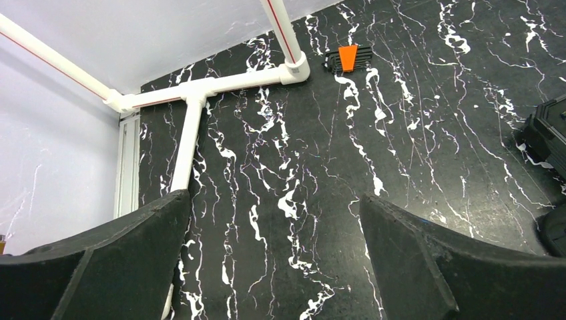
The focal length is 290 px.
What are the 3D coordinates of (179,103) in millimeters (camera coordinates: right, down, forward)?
(-189, -114, 553)

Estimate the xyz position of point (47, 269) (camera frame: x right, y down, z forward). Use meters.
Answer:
(-0.048, 0.022, 0.059)

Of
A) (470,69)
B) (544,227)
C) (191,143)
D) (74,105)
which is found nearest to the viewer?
(544,227)

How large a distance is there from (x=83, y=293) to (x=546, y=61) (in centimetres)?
52.9

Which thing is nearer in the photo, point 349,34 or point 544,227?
point 544,227

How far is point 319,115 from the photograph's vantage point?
451mm

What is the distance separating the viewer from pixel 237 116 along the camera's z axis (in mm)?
500

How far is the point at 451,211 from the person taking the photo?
34.4 centimetres

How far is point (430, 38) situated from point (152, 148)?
1.654 feet

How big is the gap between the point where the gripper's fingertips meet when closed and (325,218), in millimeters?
254

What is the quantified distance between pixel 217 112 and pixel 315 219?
26.3 centimetres

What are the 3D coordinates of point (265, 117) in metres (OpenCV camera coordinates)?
(-0.021, -0.076, 0.481)

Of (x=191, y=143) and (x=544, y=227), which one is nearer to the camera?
(x=544, y=227)

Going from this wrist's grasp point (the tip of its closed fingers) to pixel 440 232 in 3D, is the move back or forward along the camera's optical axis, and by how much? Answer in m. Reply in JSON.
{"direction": "back", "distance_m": 0.059}

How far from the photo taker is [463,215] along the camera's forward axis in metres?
0.34

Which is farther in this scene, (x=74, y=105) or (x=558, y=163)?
(x=74, y=105)

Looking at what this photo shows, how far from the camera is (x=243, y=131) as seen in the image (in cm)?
48.4

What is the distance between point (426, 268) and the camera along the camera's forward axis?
0.08 metres

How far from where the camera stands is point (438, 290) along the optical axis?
0.252 feet

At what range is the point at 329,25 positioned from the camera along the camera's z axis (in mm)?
515

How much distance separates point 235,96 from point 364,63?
22.4 centimetres

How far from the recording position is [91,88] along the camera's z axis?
1.696ft

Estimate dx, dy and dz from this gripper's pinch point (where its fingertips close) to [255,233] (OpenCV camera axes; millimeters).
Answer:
(-28, 83, 260)

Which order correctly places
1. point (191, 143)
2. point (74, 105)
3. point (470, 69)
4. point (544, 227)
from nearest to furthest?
point (544, 227), point (470, 69), point (191, 143), point (74, 105)

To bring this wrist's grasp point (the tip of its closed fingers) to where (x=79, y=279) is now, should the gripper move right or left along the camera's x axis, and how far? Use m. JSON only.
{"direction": "left", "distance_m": 0.045}

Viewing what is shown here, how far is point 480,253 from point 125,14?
573 mm

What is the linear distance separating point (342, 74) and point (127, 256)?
1.446 ft
